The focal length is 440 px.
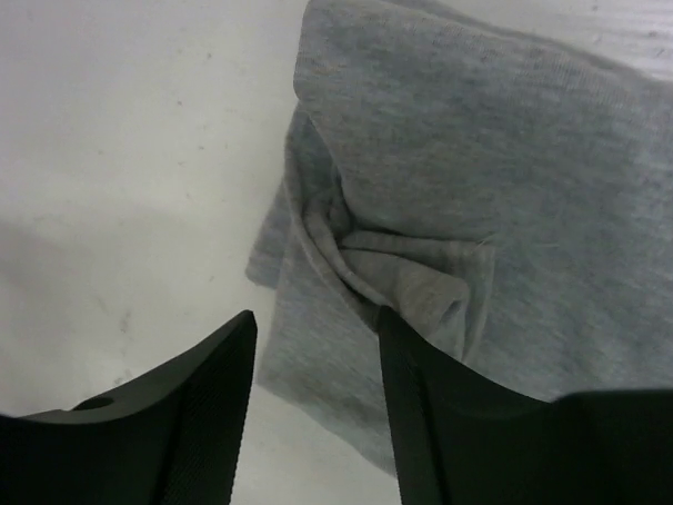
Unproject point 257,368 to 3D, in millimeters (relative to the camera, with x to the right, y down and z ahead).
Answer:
(-43, 63, 234)

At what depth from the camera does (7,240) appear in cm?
31.1

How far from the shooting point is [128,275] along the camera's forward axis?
0.263 meters

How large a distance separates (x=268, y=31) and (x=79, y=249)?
0.616ft

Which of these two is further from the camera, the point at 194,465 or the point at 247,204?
the point at 247,204

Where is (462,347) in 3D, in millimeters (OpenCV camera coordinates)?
(46, 35, 158)

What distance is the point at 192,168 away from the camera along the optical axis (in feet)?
0.734

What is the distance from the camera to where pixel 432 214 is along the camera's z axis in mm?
150

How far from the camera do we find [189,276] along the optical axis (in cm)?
24.2

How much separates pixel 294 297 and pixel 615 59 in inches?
5.75

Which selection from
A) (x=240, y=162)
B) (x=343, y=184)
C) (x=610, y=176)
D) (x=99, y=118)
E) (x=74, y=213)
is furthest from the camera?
(x=74, y=213)

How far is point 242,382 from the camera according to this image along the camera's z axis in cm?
12.4

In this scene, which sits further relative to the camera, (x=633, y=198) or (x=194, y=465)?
(x=633, y=198)

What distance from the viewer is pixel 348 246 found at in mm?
169

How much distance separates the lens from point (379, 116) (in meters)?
0.138

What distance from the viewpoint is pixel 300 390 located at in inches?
8.41

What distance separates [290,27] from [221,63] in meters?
0.039

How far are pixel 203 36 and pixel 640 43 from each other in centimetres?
17.4

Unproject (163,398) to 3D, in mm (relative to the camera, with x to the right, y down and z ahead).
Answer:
(-31, 26, 76)

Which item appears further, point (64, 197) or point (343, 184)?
point (64, 197)

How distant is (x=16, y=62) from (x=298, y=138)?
8.43 inches

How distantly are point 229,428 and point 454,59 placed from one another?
118mm

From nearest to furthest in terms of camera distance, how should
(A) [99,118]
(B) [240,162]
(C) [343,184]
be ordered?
1. (C) [343,184]
2. (B) [240,162]
3. (A) [99,118]
